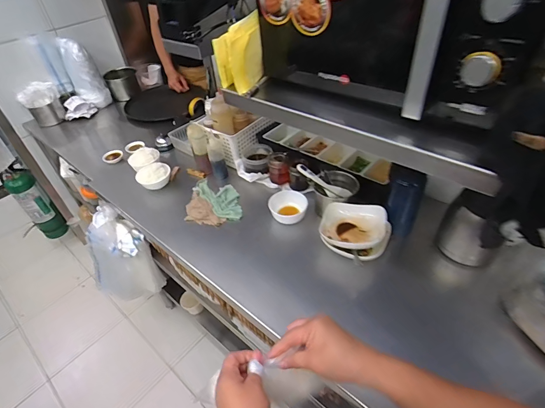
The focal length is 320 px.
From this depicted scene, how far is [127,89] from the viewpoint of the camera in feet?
5.41

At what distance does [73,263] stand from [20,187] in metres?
0.57

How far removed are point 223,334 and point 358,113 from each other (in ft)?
3.65

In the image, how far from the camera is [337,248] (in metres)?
0.76

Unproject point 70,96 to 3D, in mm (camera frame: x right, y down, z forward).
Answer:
(-983, -522, 1524)

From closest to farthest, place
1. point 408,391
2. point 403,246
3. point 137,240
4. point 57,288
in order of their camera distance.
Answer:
point 408,391 < point 403,246 < point 137,240 < point 57,288

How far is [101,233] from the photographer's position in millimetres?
1236

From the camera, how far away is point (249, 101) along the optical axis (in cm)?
64.2

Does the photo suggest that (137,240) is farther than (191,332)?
No

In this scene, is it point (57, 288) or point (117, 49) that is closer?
point (117, 49)

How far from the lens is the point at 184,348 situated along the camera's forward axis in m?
1.53

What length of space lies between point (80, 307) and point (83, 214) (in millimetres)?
528

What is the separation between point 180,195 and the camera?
104.2 centimetres

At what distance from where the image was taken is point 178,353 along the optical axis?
1517 mm

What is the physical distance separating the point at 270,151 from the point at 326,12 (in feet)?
1.98

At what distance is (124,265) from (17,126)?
0.97 m

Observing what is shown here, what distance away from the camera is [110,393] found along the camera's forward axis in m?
1.43

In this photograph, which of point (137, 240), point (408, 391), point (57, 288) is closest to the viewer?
point (408, 391)

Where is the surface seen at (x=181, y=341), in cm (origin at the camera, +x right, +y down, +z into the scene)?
(-45.0, 67.3, 155.1)

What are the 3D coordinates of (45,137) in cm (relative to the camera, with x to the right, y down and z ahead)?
(-111.2, -32.8, 153.7)

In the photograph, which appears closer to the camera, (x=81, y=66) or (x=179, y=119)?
(x=179, y=119)

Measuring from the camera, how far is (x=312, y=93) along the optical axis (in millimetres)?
632

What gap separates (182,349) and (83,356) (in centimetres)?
50.7
